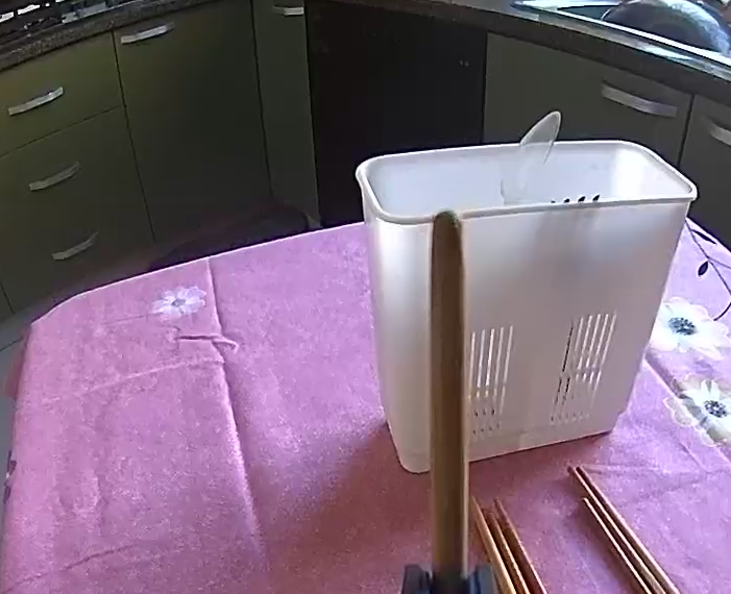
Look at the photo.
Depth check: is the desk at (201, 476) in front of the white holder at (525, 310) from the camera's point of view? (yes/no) No
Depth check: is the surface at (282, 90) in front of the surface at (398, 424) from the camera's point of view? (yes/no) No
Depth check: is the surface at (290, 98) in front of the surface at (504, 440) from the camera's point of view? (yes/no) No
